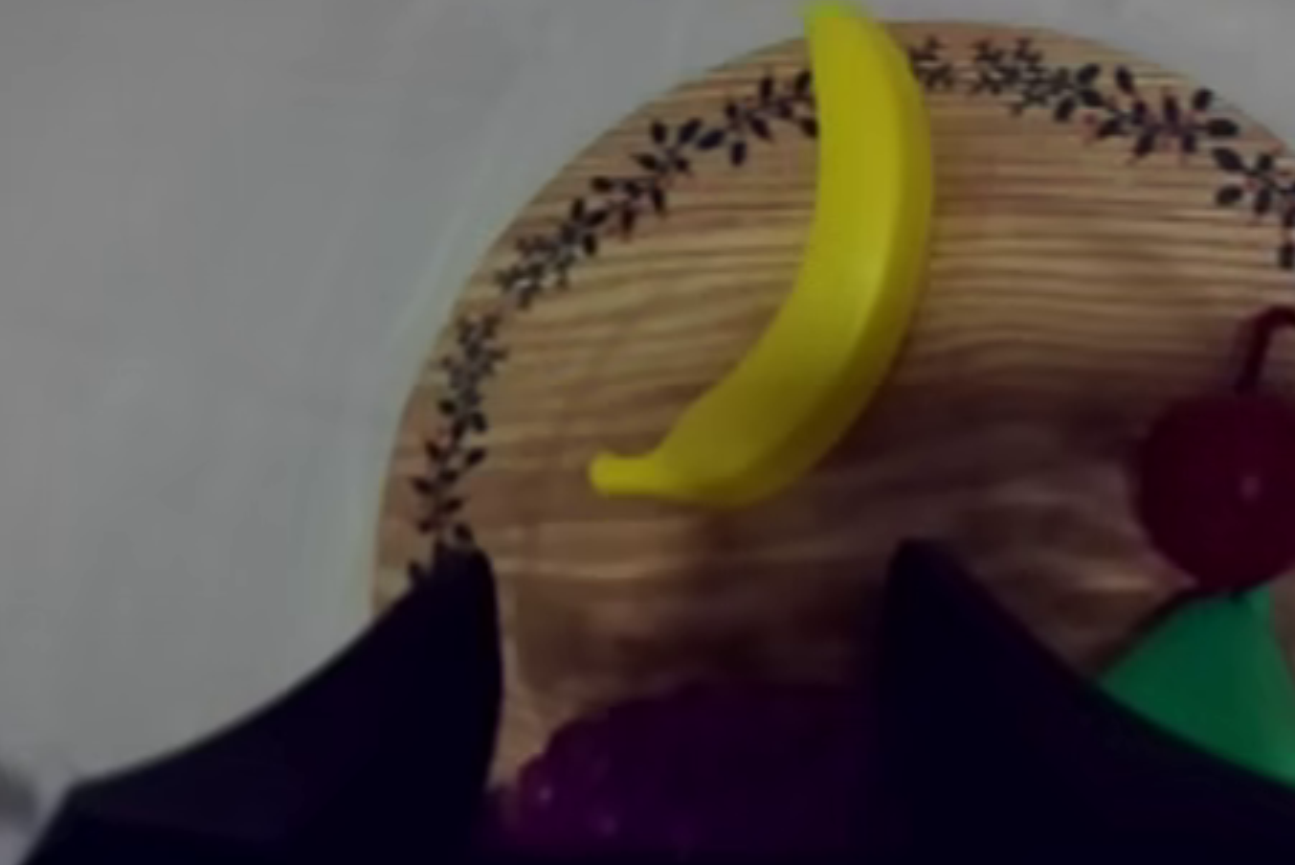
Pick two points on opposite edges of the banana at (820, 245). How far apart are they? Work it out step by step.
Actual size ≈ 12.9 cm
Edge pixels: (699, 504), (907, 62)
Size in the image = sqrt((907 - 699)^2 + (504 - 62)^2) = 488 px
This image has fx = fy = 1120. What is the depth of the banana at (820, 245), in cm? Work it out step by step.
Distance from the camera = focal length * actual size / size in the image = 1120 * 12.9 / 488 = 29.6 cm
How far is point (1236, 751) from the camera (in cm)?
20.3
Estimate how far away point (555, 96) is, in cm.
36.3
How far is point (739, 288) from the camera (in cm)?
31.9
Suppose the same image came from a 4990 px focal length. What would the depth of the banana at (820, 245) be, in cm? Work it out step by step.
Distance from the camera = focal length * actual size / size in the image = 4990 * 12.9 / 488 = 131.9 cm
